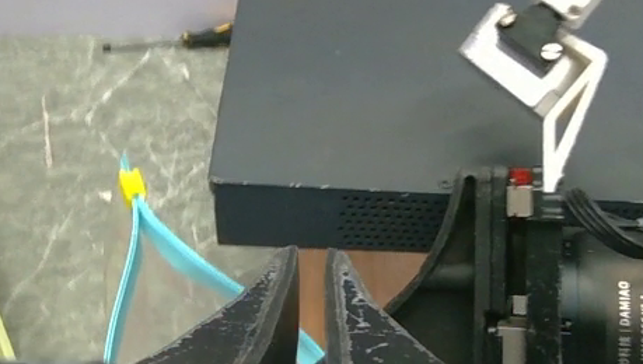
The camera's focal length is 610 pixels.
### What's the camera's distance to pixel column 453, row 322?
Roughly 0.210 m from the viewpoint.

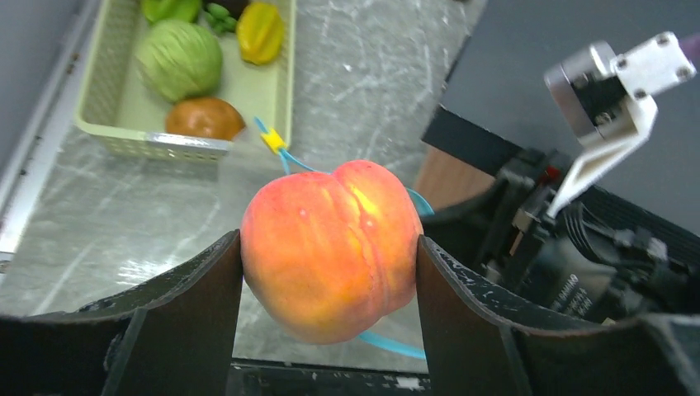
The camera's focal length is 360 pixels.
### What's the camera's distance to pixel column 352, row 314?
Roughly 0.124 m from the viewpoint.

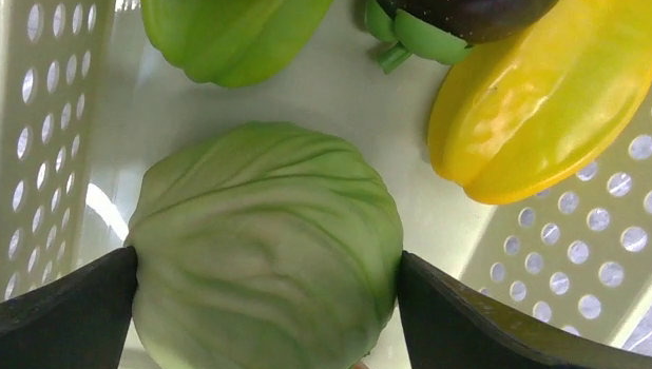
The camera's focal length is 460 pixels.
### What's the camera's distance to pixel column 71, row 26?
Roughly 0.125 m from the viewpoint.

